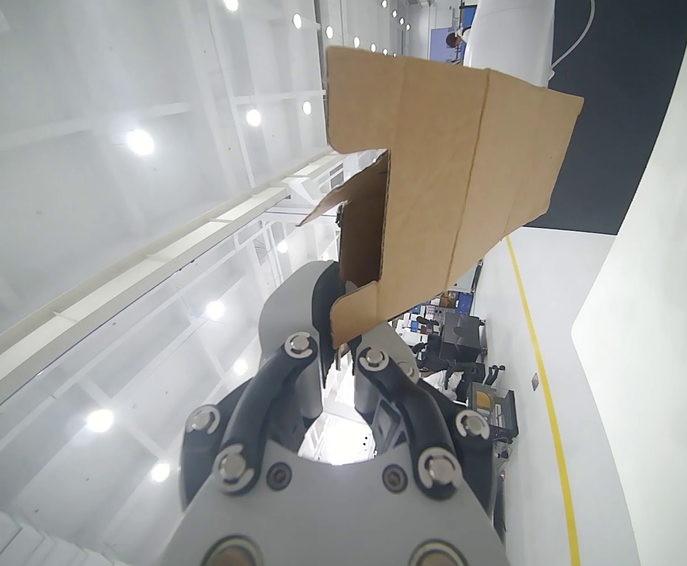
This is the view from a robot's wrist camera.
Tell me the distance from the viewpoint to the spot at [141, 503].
23.2 ft
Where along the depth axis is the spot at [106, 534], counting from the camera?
20.3 ft
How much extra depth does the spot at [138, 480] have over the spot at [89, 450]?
3.8 ft
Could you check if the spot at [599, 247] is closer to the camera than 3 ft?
no
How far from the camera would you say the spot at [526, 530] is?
6.1 ft
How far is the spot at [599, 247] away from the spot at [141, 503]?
37.0 ft
